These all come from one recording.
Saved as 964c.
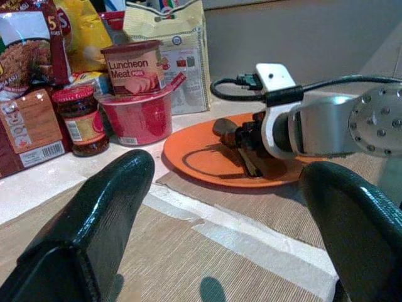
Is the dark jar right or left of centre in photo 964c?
Left

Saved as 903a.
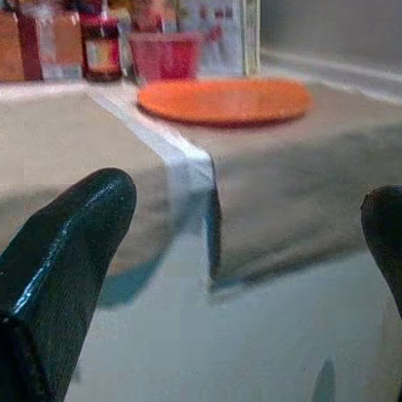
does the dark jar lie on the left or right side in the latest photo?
Left

